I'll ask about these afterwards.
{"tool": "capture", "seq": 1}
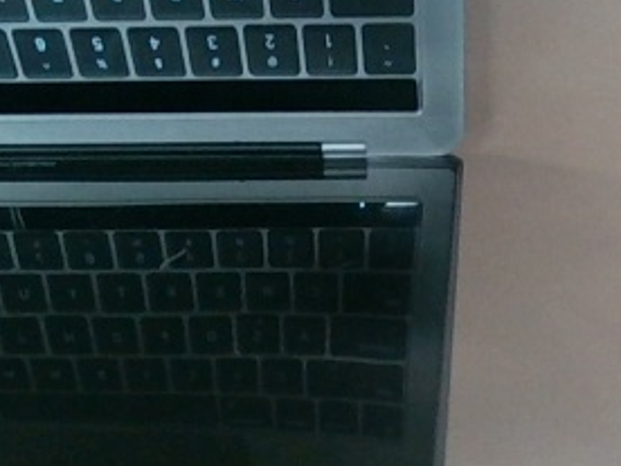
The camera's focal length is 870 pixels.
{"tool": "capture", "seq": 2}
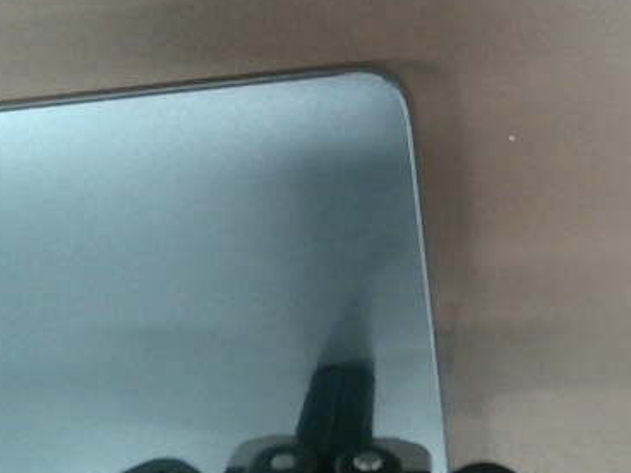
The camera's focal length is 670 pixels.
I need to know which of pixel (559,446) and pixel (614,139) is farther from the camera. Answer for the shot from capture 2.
pixel (559,446)
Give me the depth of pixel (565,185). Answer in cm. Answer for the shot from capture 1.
30.4 centimetres
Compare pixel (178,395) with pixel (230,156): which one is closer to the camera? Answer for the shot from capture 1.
pixel (178,395)
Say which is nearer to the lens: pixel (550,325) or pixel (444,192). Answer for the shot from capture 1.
pixel (444,192)
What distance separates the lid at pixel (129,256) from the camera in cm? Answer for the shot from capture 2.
16.0 centimetres
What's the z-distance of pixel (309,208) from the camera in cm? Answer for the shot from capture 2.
14.7 centimetres
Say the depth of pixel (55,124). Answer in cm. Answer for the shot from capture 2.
14.7 centimetres
